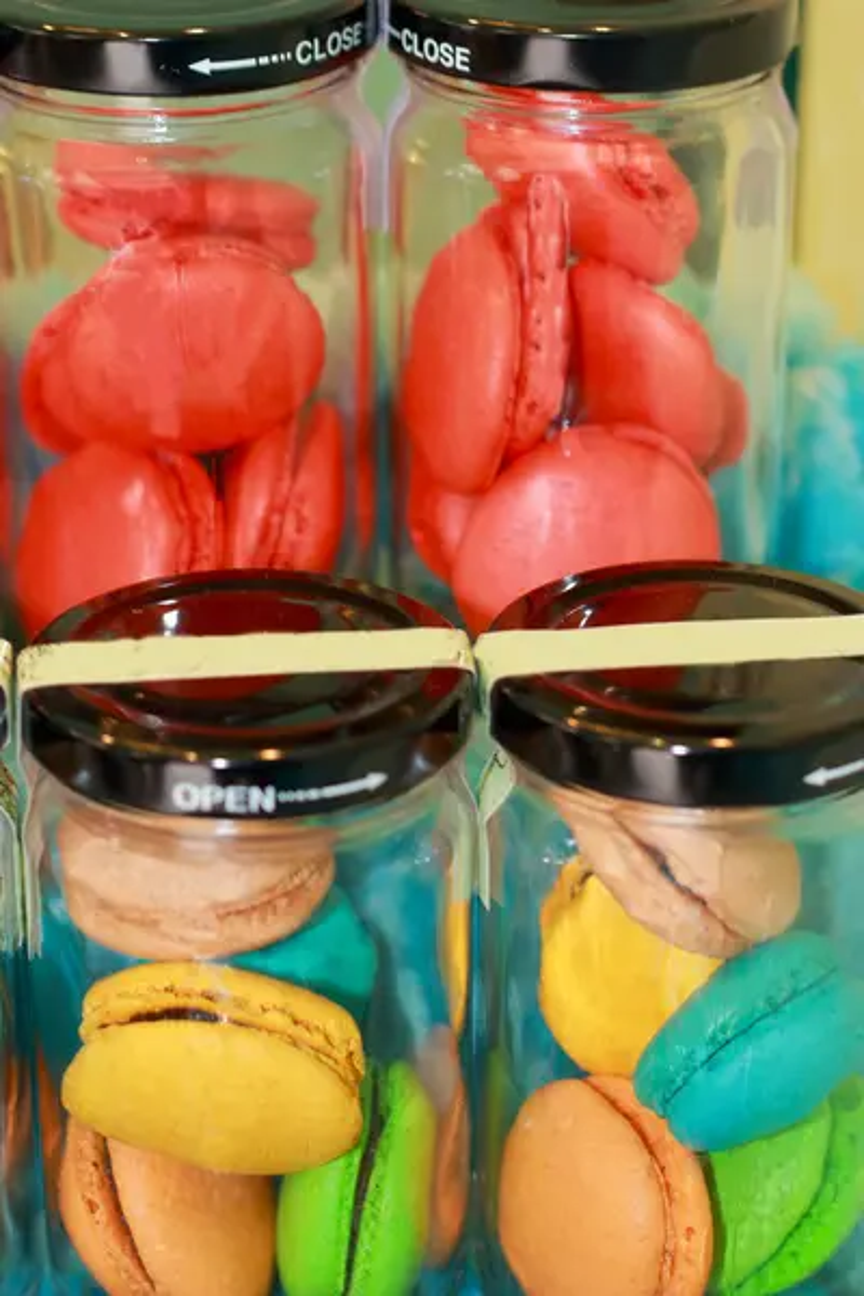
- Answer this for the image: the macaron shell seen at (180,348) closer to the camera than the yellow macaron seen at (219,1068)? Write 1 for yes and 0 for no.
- 0
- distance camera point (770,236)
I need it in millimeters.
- About 644 millimeters
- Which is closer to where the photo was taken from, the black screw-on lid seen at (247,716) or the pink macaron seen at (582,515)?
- The black screw-on lid
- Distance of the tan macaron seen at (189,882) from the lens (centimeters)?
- About 52.4 centimeters
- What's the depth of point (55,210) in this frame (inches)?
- About 24.4 inches
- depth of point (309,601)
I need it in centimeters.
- About 56.0 centimeters
